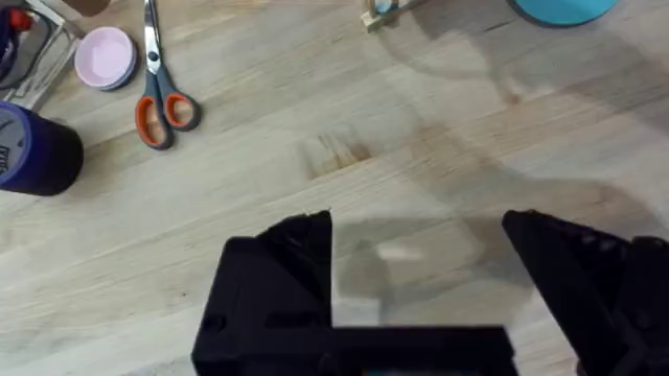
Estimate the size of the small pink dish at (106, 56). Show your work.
Real size ≈ 8.4 cm
Edge pixels: (106, 26), (106, 90)
Size in the image = 90 - 26 = 64 px
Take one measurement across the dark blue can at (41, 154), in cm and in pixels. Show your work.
Real size ≈ 9.1 cm
Edge pixels: (41, 117), (41, 195)
Size in the image = 195 - 117 = 78 px
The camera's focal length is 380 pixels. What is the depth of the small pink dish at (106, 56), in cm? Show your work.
Distance = focal length * real size / size in the image = 380 * 8.4 / 64 = 49.9 cm
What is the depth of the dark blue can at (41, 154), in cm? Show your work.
Distance = focal length * real size / size in the image = 380 * 9.1 / 78 = 44.3 cm
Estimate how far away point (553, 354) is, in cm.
35.8
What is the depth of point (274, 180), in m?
0.43
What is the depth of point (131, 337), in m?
0.43
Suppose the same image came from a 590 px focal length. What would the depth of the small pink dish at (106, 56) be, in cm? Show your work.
Distance = focal length * real size / size in the image = 590 * 8.4 / 64 = 77.4 cm
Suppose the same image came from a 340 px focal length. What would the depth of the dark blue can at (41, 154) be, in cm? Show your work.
Distance = focal length * real size / size in the image = 340 * 9.1 / 78 = 39.7 cm
